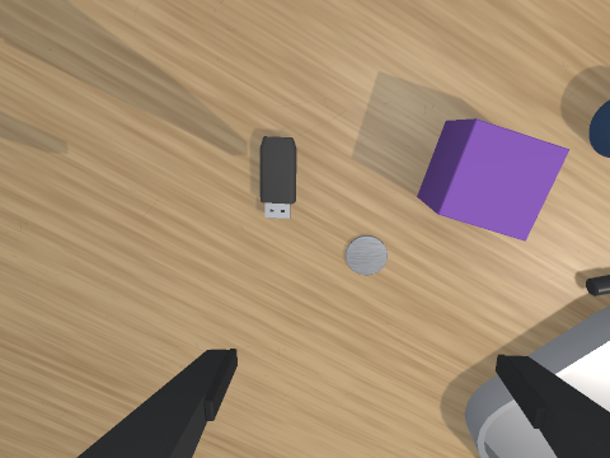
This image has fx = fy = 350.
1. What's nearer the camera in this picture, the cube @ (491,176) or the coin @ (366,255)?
The cube
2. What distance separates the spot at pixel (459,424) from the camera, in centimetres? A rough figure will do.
24 centimetres
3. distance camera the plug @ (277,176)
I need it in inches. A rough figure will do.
8 inches
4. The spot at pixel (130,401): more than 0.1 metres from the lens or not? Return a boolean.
True
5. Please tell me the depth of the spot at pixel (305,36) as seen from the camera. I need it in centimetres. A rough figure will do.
18 centimetres
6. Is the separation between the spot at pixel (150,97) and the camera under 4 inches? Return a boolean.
False
